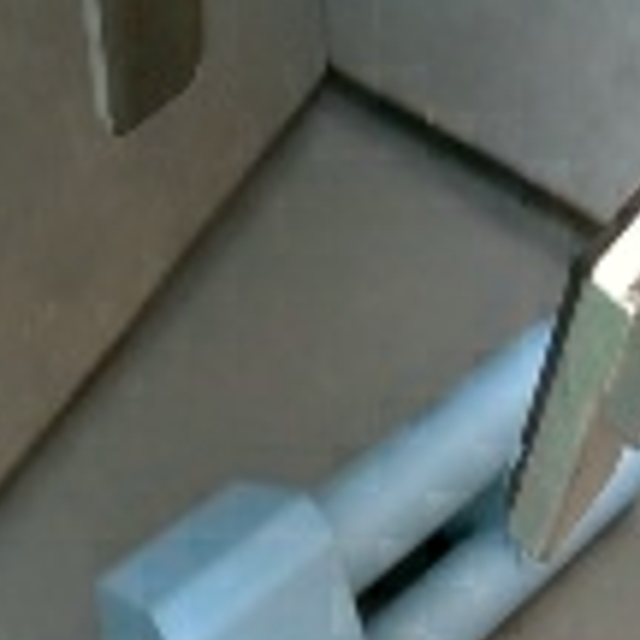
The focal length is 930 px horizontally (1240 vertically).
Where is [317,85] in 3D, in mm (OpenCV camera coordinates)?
(-2, -66, 365)

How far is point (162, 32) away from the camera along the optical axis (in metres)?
0.174

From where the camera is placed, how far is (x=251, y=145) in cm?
33.0

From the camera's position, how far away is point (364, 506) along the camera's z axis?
0.691 feet

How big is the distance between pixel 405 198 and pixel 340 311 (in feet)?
0.157

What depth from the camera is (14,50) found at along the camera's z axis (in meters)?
0.272

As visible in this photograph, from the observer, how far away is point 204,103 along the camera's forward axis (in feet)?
1.041

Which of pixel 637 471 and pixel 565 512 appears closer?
pixel 565 512

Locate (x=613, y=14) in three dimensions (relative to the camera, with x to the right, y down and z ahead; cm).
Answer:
(9.8, -7.6, 32.5)

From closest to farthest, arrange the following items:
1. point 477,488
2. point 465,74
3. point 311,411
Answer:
point 477,488 < point 311,411 < point 465,74

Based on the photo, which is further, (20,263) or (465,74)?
(465,74)

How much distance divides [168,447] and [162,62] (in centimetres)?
12.0

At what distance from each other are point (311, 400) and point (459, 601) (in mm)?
76

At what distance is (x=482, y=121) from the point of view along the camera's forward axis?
341 mm

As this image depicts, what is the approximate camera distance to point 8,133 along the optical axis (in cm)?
26.8

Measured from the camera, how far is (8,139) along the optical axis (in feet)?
0.880

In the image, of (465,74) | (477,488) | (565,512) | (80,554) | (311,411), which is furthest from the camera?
(465,74)

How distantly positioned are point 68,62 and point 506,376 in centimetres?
14.9

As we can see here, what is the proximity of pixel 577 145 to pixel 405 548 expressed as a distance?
0.516ft

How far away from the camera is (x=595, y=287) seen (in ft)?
0.379

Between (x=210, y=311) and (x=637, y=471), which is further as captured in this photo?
(x=210, y=311)

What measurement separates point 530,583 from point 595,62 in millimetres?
149

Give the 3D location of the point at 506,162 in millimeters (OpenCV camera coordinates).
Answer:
(65, -41, 338)
